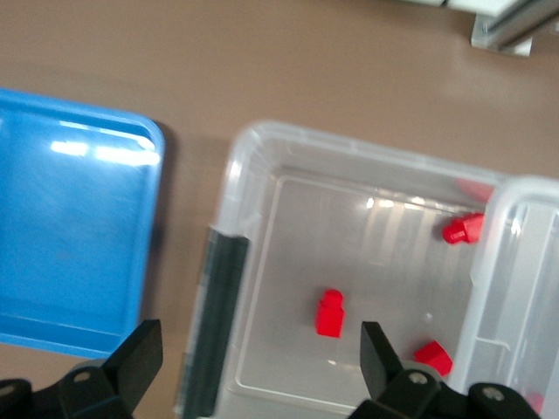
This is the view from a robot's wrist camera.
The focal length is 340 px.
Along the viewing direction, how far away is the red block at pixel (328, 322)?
Looks like 43.6 centimeters.
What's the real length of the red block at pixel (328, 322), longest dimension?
It measures roughly 6.0 centimeters.
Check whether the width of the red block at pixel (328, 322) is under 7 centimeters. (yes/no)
yes
